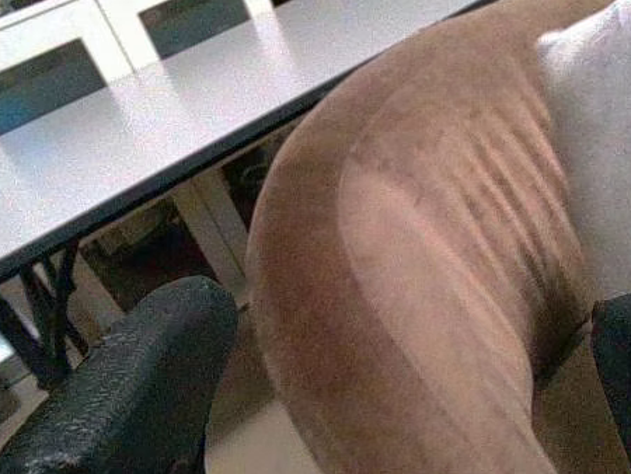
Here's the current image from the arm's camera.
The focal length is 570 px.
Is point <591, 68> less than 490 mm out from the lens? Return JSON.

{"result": true}

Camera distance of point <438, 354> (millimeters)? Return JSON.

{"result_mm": 411}

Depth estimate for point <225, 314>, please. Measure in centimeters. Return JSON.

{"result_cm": 9.5}

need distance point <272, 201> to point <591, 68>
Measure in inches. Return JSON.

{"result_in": 11.7}

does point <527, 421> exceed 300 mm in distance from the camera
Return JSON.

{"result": true}

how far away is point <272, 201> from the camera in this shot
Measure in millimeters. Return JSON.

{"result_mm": 540}

